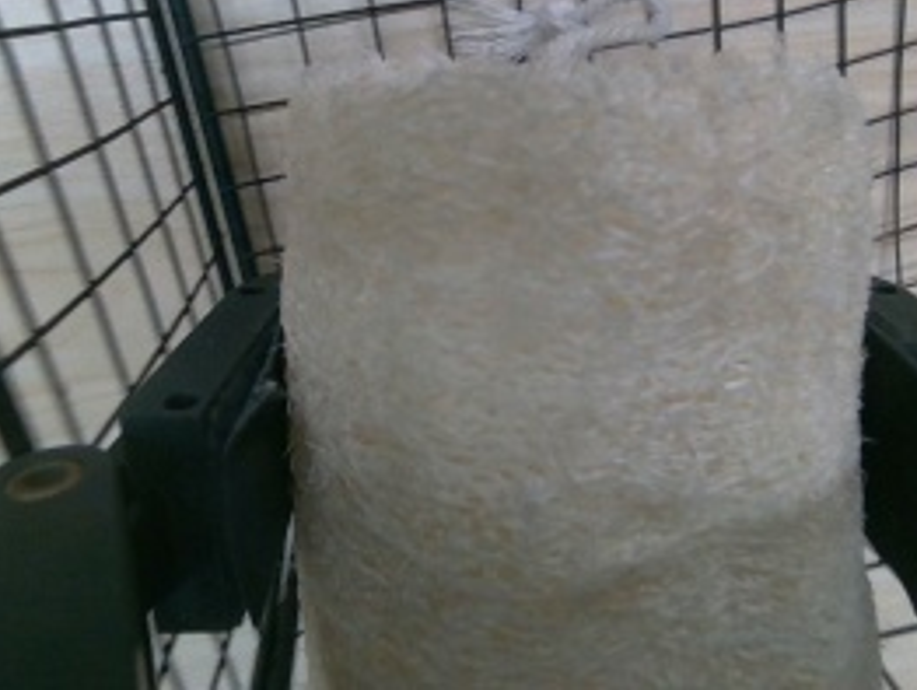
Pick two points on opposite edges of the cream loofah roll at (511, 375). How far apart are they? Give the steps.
Real size ≈ 5.4 cm
Endpoints: (293, 380), (860, 368)
Size in the image = √((860 - 293)² + (380 - 368)²) = 567 px
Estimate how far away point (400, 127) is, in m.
0.063
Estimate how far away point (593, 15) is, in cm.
14.0
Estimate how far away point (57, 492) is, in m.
0.063
